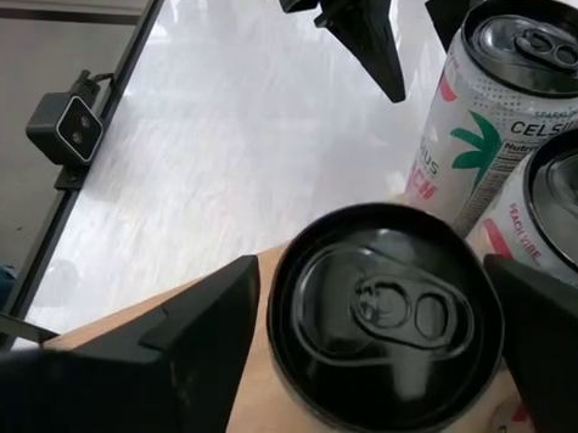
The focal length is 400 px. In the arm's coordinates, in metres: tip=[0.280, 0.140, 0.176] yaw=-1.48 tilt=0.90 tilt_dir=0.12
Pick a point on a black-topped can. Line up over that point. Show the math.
Black-topped can: at (381, 308)
Where the gripper would land: (371, 282)
Gap right in the picture ≈ 0.001 m
Gap up in the picture ≈ -0.011 m
Picture right, in the arm's axes = (cos(yaw), sin(yaw)) = (cos(-1.48), sin(-1.48)) = (0.091, -0.996)
Picture up, in the arm's axes = (-sin(yaw), cos(yaw)) = (0.996, 0.091)
Move = gap right · picture right + gap up · picture up = 0.001 · (0.091, -0.996) + (-0.011) · (0.996, 0.091) = (-0.011, -0.002) m
Target = tip + move = (0.280, 0.140) + (-0.011, -0.002) = (0.269, 0.138) m
Distance to move = √((-0.011)² + (-0.002)²) = 0.011 m
Already lined up (within 0.02 m)? 0.011 < 0.02, so yes
